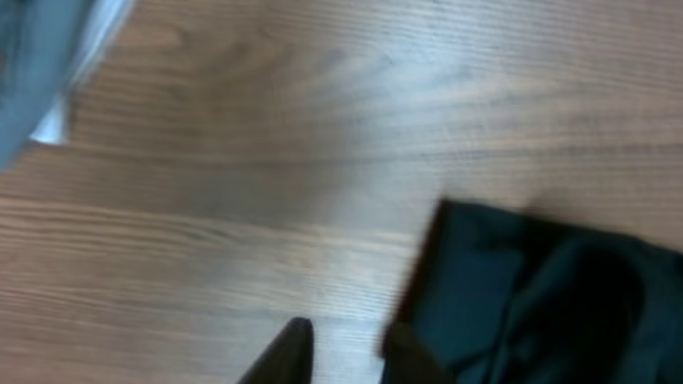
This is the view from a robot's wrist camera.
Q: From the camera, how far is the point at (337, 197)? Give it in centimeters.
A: 29.1cm.
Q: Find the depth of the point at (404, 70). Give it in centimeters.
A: Around 26.7cm.
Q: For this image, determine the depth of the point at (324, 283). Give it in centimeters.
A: Somewhere near 31.1cm.
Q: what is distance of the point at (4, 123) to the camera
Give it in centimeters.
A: I'd estimate 22.5cm.
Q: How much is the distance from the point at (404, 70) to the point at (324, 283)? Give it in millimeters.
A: It's about 162mm.
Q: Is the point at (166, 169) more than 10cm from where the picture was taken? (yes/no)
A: Yes
